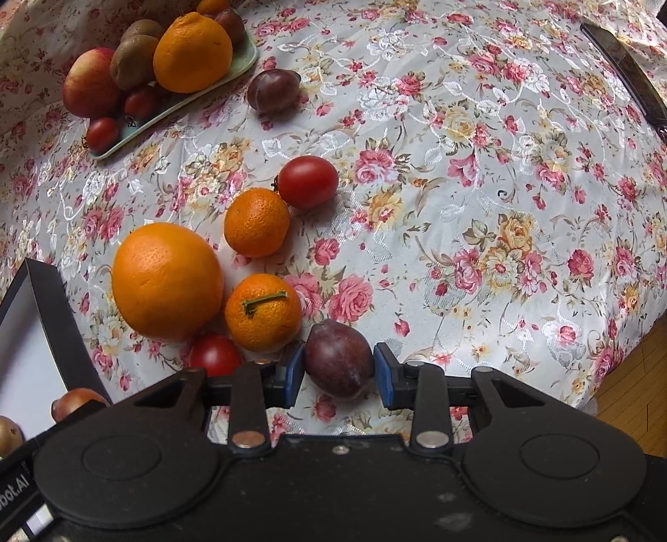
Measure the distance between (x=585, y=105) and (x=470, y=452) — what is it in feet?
1.049

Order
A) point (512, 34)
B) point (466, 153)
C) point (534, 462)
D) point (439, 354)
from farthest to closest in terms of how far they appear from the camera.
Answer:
point (512, 34) → point (466, 153) → point (439, 354) → point (534, 462)

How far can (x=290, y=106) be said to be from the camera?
0.213 metres

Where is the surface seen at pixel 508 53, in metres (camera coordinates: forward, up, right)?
(0.209, 0.208, 0.163)

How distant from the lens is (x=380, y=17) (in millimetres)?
226

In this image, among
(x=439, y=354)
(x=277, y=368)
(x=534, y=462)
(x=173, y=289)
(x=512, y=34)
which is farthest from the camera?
(x=512, y=34)

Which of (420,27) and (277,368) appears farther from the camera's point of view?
(420,27)

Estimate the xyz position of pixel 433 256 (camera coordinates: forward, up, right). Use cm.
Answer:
(18.3, 0.9, 6.0)

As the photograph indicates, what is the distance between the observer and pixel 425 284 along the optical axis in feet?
0.592

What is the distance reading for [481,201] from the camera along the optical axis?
0.611 ft

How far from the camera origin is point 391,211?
0.189 metres

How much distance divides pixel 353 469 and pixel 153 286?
0.417 ft

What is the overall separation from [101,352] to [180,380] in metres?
0.181

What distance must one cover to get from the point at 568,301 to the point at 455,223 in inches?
3.81

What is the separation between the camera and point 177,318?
5.62 inches

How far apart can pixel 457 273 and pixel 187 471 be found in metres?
0.173

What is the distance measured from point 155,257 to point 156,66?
0.556 feet

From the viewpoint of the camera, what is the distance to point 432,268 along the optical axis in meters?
0.182

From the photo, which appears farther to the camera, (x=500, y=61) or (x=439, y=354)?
(x=500, y=61)

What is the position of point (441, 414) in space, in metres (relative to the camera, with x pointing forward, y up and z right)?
(0.065, -0.033, 0.025)

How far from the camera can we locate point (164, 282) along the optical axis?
0.136 m

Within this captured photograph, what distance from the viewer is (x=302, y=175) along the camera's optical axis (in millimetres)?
170
